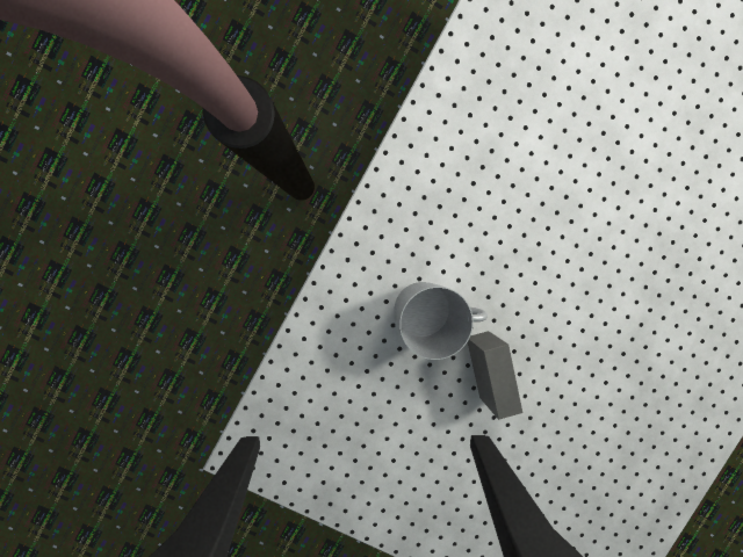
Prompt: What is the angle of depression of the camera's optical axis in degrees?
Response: 82 deg

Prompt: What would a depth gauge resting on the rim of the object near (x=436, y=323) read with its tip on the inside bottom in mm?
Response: 88 mm

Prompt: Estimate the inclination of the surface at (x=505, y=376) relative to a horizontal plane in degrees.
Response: 0 deg

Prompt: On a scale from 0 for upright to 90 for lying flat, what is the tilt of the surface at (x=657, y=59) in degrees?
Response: 90 deg

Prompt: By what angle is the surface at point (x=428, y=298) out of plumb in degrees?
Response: 90 deg

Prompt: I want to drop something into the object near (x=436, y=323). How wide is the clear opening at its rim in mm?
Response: 89 mm

